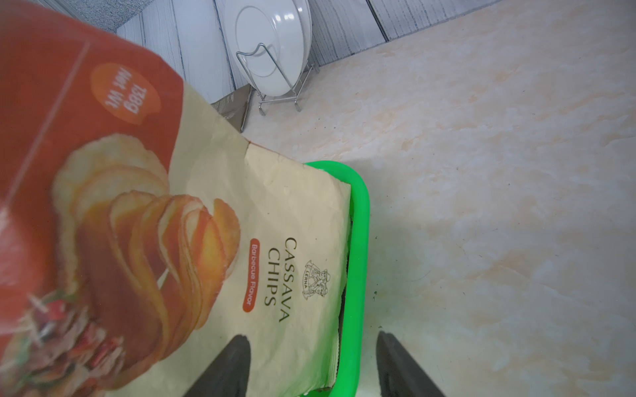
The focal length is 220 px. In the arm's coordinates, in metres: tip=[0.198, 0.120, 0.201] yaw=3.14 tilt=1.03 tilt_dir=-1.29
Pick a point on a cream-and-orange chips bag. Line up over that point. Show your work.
Cream-and-orange chips bag: pixel (172, 224)
Going straight down, the gripper lands at: (387, 343)
Error right in the picture ≈ -0.071 m
Error up in the picture ≈ 0.051 m
Picture right, in the arm's axes = (cos(yaw), sin(yaw)) = (cos(3.14), sin(3.14)) = (-1.000, 0.002)
Picture up, in the arm's axes = (-sin(yaw), cos(yaw)) = (-0.002, -1.000)
Move = error right × picture right + error up × picture up = -0.071 × (-1.000, 0.002) + 0.051 × (-0.002, -1.000) = (0.071, -0.051) m
Target = tip + move = (0.198, 0.120) + (0.071, -0.051) = (0.269, 0.069) m
Length of the move = √(0.071² + (-0.051)²) = 0.087 m
Lined up before the move (within 0.02 m)? 0.087 ≥ 0.02, so no
